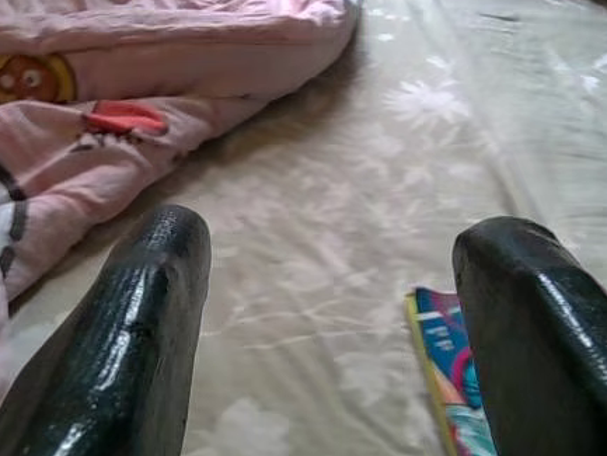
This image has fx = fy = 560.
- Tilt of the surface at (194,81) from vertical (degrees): 31
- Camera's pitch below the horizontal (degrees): 44
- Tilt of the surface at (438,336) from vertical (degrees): 86
